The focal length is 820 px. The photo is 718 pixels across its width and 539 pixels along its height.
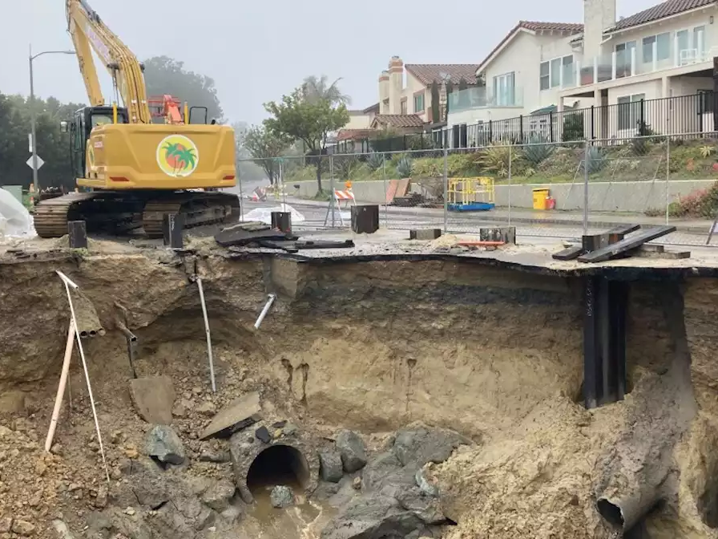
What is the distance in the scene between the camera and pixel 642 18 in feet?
98.7

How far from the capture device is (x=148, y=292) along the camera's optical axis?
11350 mm

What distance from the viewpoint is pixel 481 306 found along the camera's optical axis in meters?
10.6

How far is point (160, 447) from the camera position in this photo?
1013 cm

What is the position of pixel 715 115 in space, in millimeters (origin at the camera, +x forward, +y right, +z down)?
(23857, 10304, -4452)

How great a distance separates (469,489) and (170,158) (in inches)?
270

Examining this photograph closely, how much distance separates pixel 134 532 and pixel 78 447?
55.4 inches

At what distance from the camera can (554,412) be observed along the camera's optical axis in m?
9.87

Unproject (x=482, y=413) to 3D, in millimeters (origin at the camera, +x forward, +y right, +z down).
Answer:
(10556, 1584, 1840)

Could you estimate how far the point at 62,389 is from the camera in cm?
968

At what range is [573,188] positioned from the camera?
21721 mm

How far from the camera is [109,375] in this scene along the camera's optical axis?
1106 centimetres

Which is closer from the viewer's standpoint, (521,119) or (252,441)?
(252,441)

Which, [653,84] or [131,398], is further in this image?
[653,84]

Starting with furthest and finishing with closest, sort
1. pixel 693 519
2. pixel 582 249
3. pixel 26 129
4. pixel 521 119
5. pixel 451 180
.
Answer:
1. pixel 26 129
2. pixel 521 119
3. pixel 451 180
4. pixel 582 249
5. pixel 693 519

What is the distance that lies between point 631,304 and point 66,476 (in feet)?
22.0

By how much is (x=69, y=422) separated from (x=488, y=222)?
1178cm

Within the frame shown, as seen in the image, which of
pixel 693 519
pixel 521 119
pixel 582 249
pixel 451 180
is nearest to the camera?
pixel 693 519

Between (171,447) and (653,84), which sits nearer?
(171,447)

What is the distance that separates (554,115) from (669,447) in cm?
2346

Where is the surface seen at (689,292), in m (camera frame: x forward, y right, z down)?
(8.68, 3.47, 0.24)

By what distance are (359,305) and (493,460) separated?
9.29 feet

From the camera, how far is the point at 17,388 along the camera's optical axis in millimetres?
10296
